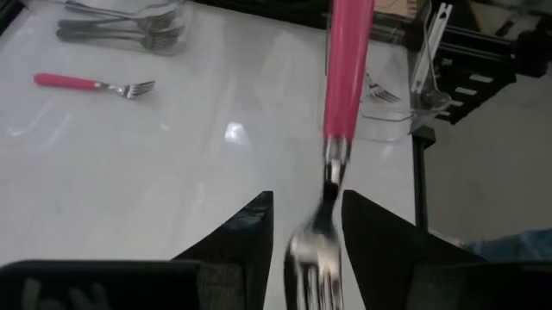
Quick check: fingertips to the fork at (131, 90), along the approach axis, how far?
35.7 cm

Quick check: fingertips to the pink handle at (346, 17), along the approach axis, how far?
1.5 cm

how far sideways is the fork at (131, 90) from the tool tip
Left by 24.6 cm

